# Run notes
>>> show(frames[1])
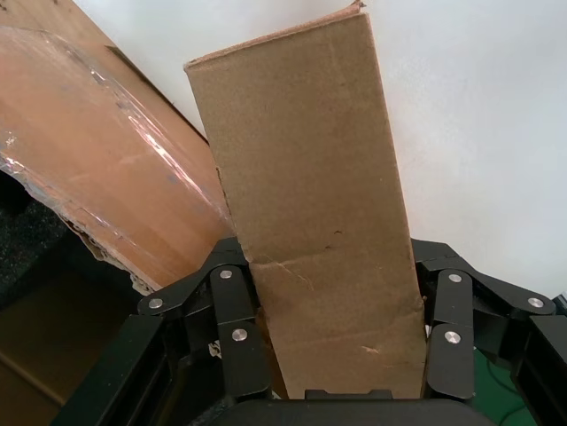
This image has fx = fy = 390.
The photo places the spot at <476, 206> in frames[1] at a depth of 292 mm.
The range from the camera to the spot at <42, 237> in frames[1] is 271 mm.
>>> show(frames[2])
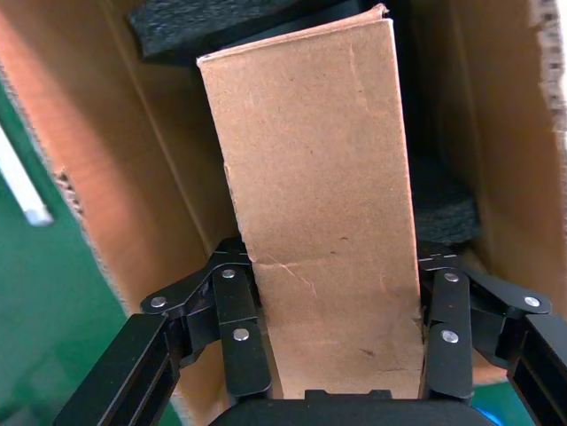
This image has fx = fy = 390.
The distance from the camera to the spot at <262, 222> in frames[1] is 118 mm.
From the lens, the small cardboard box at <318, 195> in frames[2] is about 114 mm away.
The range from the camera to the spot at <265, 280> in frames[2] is 126 mm.
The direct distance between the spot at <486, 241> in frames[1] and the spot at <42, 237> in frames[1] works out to 330 mm.
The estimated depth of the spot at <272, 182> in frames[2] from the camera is 115 mm.
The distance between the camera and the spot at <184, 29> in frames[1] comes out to 259 mm.
